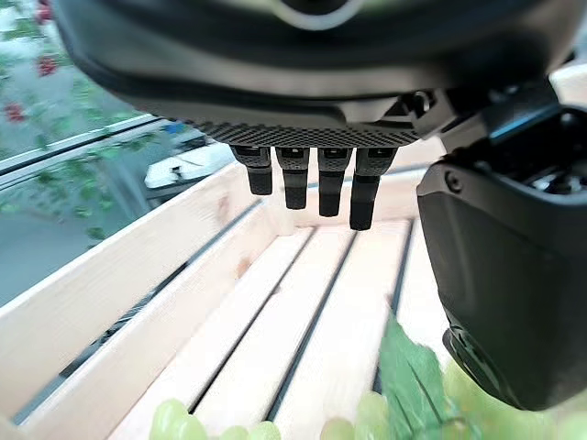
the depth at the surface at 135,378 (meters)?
Looks like 0.23 meters.
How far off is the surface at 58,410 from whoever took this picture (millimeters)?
Close to 184 millimeters.
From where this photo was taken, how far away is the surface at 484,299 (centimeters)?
7 centimeters, roughly.
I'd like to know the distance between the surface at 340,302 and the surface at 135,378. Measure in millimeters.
I get 183 millimeters.
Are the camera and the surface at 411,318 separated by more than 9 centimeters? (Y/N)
Y
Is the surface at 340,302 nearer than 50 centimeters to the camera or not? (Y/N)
Y
